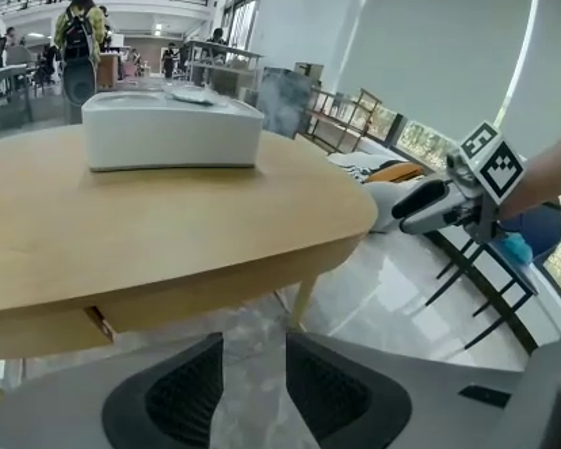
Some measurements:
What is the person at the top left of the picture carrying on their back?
A backpack
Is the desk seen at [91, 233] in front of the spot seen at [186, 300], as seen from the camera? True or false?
True
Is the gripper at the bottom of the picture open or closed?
Open
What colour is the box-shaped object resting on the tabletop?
The box-shaped object is white.
